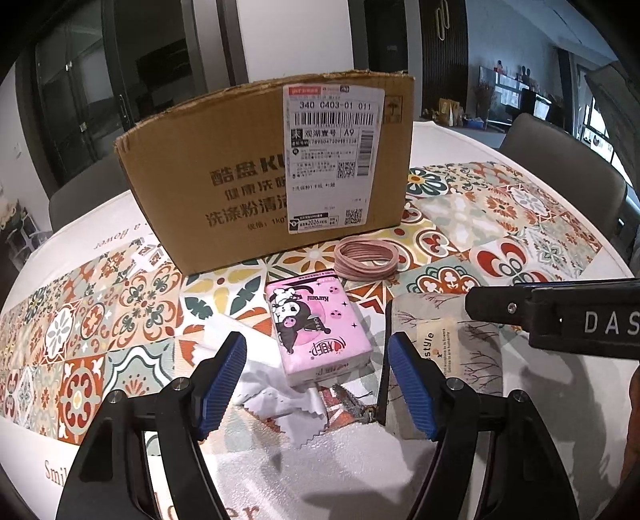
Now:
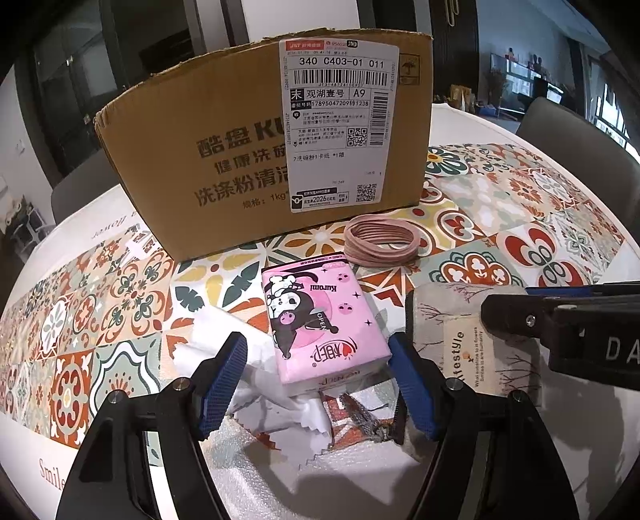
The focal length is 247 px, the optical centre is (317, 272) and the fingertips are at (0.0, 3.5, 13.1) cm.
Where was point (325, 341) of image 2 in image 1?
[320, 339]
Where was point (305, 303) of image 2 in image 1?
[304, 310]
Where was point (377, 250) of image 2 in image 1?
[362, 267]
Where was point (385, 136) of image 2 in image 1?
[370, 168]
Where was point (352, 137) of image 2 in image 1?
[342, 169]
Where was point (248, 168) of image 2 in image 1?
[253, 196]
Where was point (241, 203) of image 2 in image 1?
[246, 225]
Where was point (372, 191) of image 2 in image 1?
[358, 215]
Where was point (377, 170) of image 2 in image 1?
[362, 197]
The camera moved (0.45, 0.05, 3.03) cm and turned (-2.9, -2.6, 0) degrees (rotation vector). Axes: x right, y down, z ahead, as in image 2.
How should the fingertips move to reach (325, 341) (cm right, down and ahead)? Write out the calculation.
In image 1: (320, 339)
Lens distortion: small
With the camera's turn undone = (320, 339) rotated by (2.9, 2.6, 0) degrees = (331, 326)
Disparity in y = 326 - 341 = -15 px
Pixels from centre = 326 - 272 = 54 px
Depth = (focal length · move down - pixels from centre · move ahead) / disparity = (247 · 0.05 - 54 · 3.03) / (-15) = (12.35 - 163.62) / (-15) = -151.27 / (-15) = 10.1 cm
Right of the camera = (x - centre x) · depth / focal length = (325 - 317) · 10.1 / 247 = 0.3 cm
Down from the camera = (y - centre y) · depth / focal length = (341 - 272) · 10.1 / 247 = 2.8 cm
From the fingertips = (right, down, depth) - fingertips = (0.3, 2.8, 10.1) - (0.0, 3.5, 13.1) = (0.3, -0.7, -3.0) cm
Would closing now pinch that exact spot? maybe
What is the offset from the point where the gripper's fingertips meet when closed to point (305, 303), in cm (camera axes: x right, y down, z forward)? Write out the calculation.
In image 1: (304, 310)
Lens distortion: small
With the camera's turn undone = (304, 310) rotated by (2.9, 2.6, 0) degrees = (315, 297)
Disparity in x = 315 - 305 = 10 px
Pixels from centre = 315 - 317 = -2 px
Depth = (focal length · move right - pixels from centre · move ahead) / disparity = (247 · 0.45 - (-2) · 3.03) / 10 = (111.15 - (-6.06)) / 10 = 117.21 / 10 = 11.7 cm
Right of the camera = (x - centre x) · depth / focal length = (305 - 317) · 11.7 / 247 = -0.6 cm
Down from the camera = (y - centre y) · depth / focal length = (303 - 272) · 11.7 / 247 = 1.5 cm
From the fingertips = (right, down, depth) - fingertips = (-0.6, 1.5, 11.7) - (0.0, 3.5, 13.1) = (-0.6, -2.0, -1.4) cm
Would closing now pinch that exact spot? no
